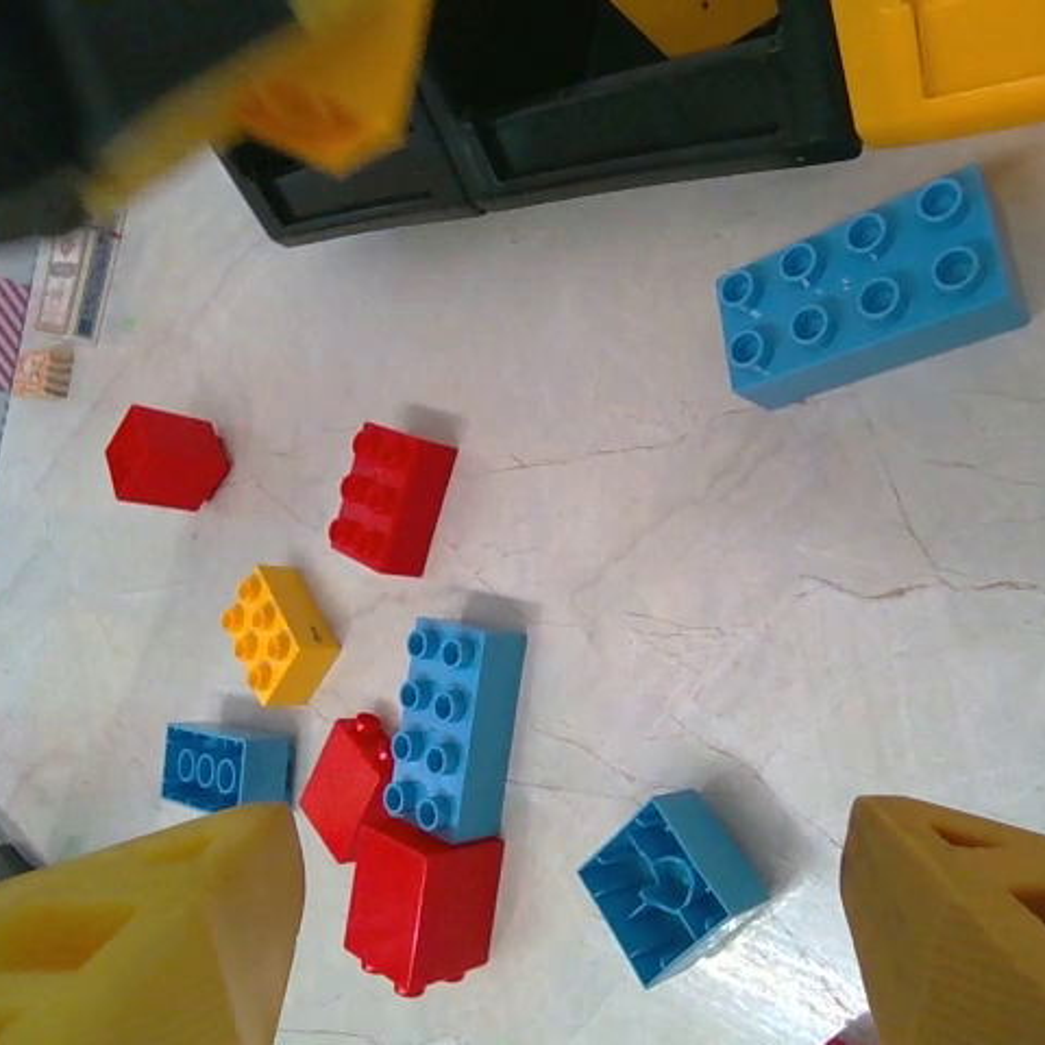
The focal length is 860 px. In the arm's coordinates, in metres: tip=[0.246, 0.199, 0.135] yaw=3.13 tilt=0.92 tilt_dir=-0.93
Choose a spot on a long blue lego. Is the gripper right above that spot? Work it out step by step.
Long blue lego: at (911, 281)
Where the gripper would land: (924, 779)
Offset right in the image ≈ 0.015 m
Offset up in the image ≈ 0.105 m
Image right, in the arm's axes = (cos(yaw), sin(yaw)) = (cos(3.13), sin(3.13)) = (-1.000, 0.012)
Image up, in the arm's axes = (-sin(yaw), cos(yaw)) = (-0.012, -1.000)
Move = offset right × image right + offset up × image up = 0.015 × (-1.000, 0.012) + 0.105 × (-0.012, -1.000) = (-0.016, -0.105) m
New position = tip + move = (0.246, 0.199) + (-0.016, -0.105) = (0.230, 0.094) m
Distance to move = √((-0.016)² + (-0.105)²) = 0.106 m
Lined up (within 0.02 m)? 0.106 ≥ 0.02, so no
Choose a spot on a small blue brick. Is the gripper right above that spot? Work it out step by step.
Small blue brick: at (220, 767)
Where the gripper would land: (924, 779)
Offset right in the image ≈ -0.261 m
Offset up in the image ≈ -0.004 m
Image right, in the arm's axes = (cos(yaw), sin(yaw)) = (cos(3.13), sin(3.13)) = (-1.000, 0.012)
Image up, in the arm's axes = (-sin(yaw), cos(yaw)) = (-0.012, -1.000)
Move = offset right × image right + offset up × image up = -0.261 × (-1.000, 0.012) + (-0.004) × (-0.012, -1.000) = (0.261, 0.001) m
New position = tip + move = (0.246, 0.199) + (0.261, 0.001) = (0.507, 0.200) m
Distance to move = √(0.261² + 0.001²) = 0.261 m
Lined up (within 0.02 m)? 0.261 ≥ 0.02, so no
